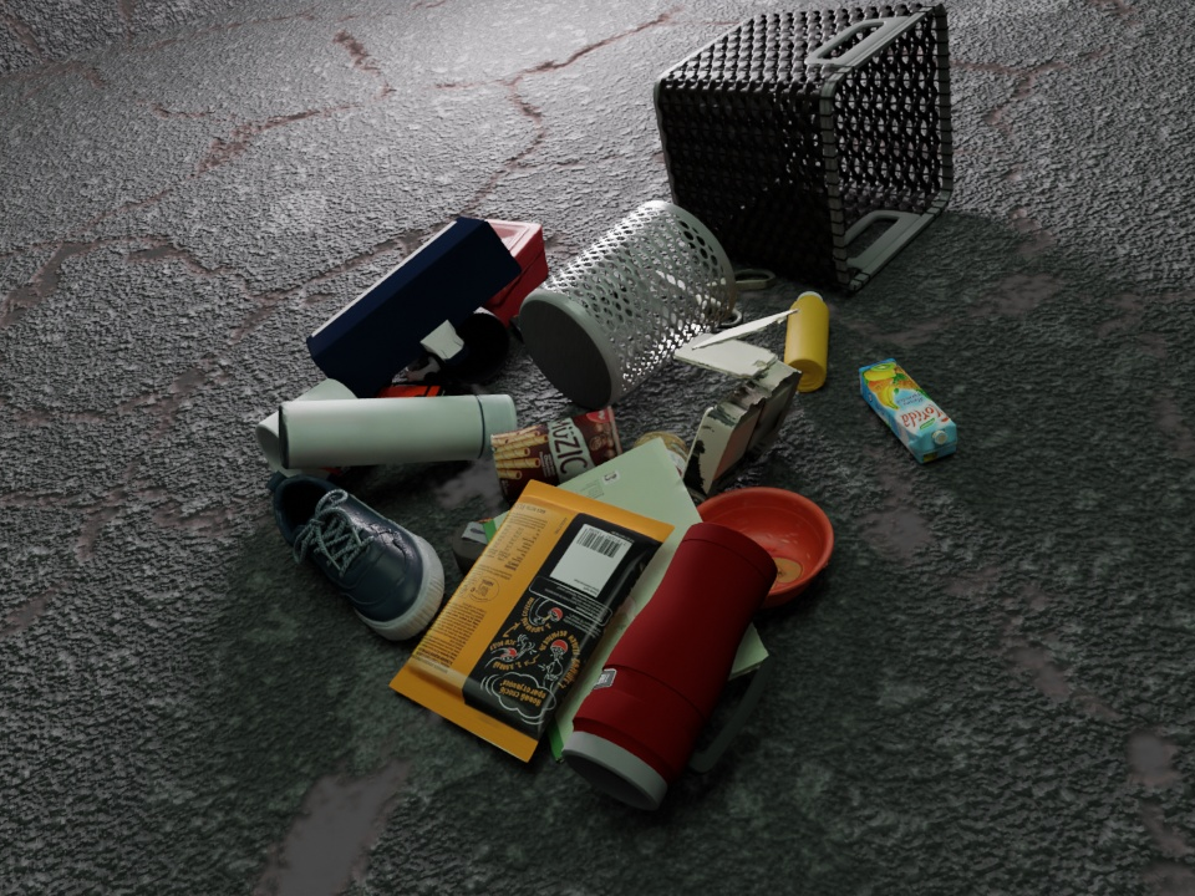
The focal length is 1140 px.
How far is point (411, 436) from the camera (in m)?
1.093
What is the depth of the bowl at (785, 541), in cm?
96.5
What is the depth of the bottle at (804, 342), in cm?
120.0
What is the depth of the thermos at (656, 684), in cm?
82.5
